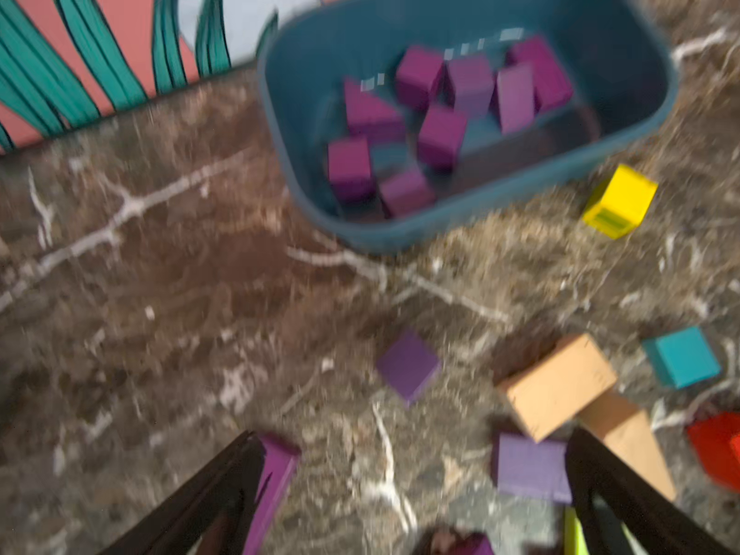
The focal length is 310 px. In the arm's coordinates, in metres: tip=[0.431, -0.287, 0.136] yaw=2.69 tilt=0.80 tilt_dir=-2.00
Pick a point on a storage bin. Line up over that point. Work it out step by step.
Storage bin: at (408, 230)
Going straight down, the gripper lands at: (415, 411)
Gap right in the picture ≈ -0.003 m
Gap up in the picture ≈ 0.089 m
Picture right, in the arm's axes = (cos(yaw), sin(yaw)) = (cos(2.69), sin(2.69)) = (-0.900, 0.436)
Picture up, in the arm's axes = (-sin(yaw), cos(yaw)) = (-0.436, -0.900)
Move = gap right · picture right + gap up · picture up = -0.003 · (-0.900, 0.436) + 0.089 · (-0.436, -0.900) = (-0.036, -0.081) m
Target = tip + move = (0.431, -0.287) + (-0.036, -0.081) = (0.395, -0.368) m
Length of the move = √((-0.036)² + (-0.081)²) = 0.089 m
Lined up before moving (within 0.02 m)? 0.089 ≥ 0.02, so no
